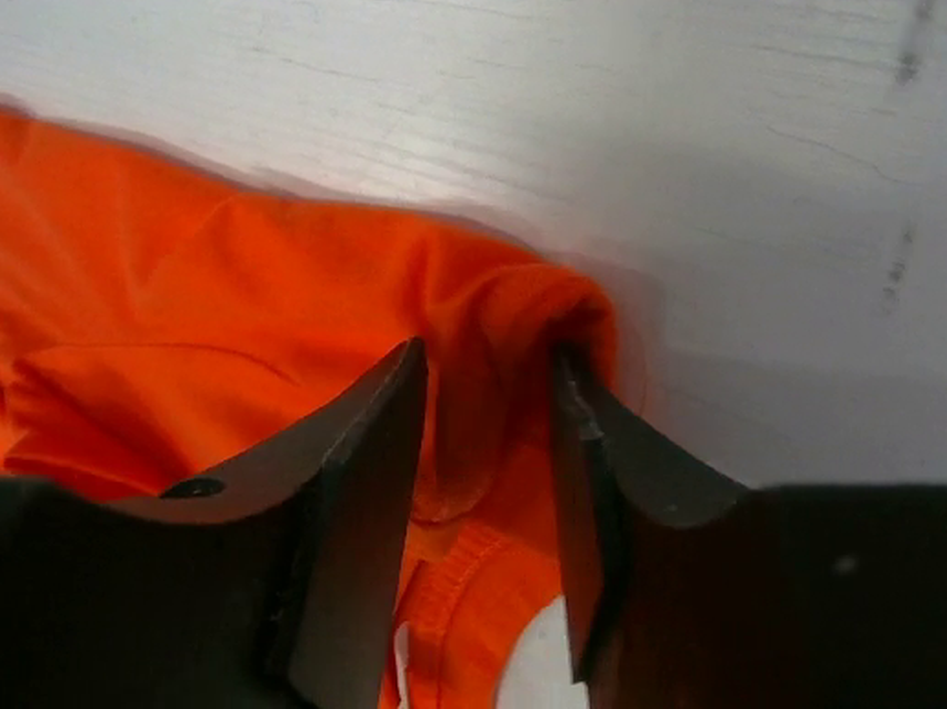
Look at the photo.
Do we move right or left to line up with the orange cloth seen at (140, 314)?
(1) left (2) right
1
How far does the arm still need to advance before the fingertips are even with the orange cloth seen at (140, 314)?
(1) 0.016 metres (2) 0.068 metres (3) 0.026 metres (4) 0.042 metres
4
